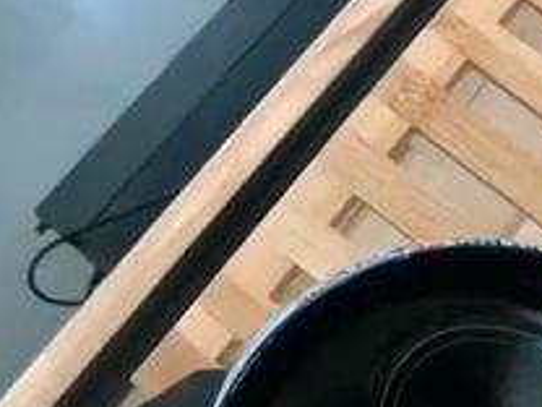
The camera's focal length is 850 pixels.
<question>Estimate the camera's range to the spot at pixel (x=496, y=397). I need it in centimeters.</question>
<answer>About 8.1 cm.</answer>
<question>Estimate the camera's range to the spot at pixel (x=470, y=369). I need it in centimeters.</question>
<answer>About 8.2 cm.</answer>
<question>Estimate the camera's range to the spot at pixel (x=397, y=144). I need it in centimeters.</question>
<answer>About 24.5 cm.</answer>
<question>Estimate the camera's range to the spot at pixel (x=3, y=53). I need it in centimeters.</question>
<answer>About 138.0 cm.</answer>
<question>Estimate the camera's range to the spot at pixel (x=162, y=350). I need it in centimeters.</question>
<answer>About 24.2 cm.</answer>
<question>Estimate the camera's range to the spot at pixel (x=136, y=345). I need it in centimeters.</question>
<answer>About 40.9 cm.</answer>
